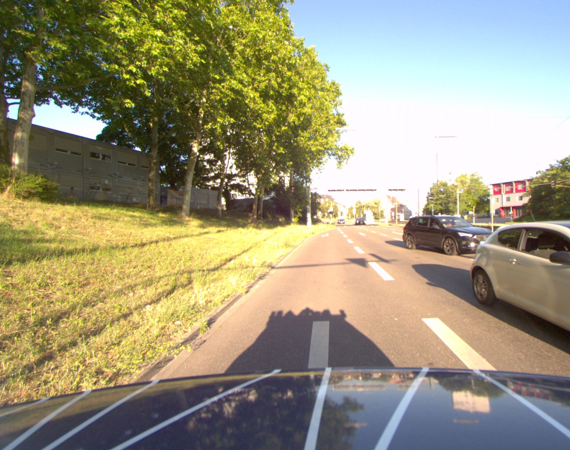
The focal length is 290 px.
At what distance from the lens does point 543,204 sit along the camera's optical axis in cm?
4744

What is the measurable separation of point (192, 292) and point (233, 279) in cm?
143

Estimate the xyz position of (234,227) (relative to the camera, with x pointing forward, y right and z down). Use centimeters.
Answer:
(2462, -389, 23)

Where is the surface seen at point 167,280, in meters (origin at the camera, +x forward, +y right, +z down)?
(7.87, -2.88, 1.40)

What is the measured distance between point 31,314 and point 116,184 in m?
28.6

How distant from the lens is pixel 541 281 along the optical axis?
3.10 metres

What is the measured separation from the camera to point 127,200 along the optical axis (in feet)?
103

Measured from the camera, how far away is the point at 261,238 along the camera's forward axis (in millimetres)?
21099

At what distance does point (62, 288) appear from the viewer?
20.3ft

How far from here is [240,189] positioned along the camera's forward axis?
48326mm

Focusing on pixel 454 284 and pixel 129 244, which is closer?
pixel 454 284

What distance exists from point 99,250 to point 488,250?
33.4ft

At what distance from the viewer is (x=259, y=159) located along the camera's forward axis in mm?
23269

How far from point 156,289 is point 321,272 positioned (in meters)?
4.60

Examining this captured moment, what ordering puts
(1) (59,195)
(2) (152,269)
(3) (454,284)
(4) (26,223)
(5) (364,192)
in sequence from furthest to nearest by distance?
(5) (364,192), (1) (59,195), (4) (26,223), (2) (152,269), (3) (454,284)

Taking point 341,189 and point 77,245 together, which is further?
point 341,189

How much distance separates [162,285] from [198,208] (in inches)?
1251

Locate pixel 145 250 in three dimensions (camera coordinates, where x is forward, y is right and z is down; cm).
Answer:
(1060, -456, 88)

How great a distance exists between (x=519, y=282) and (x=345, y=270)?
5953mm

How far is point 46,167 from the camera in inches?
1016

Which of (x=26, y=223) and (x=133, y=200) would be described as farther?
(x=133, y=200)

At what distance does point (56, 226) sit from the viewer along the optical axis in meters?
10.8

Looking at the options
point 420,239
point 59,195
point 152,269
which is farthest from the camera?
point 59,195
